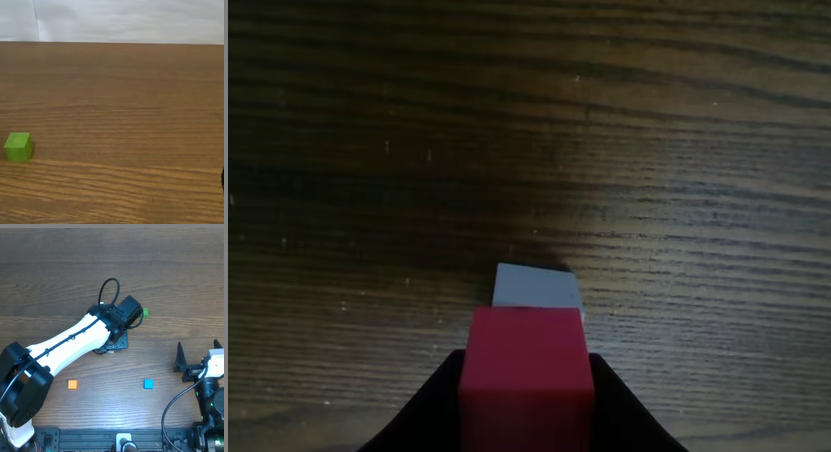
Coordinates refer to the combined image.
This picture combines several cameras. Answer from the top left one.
depth of the green cube seen at x=18, y=146 (centimeters) = 31
the green cube seen at x=18, y=146 grasp width (centimeters) = 4
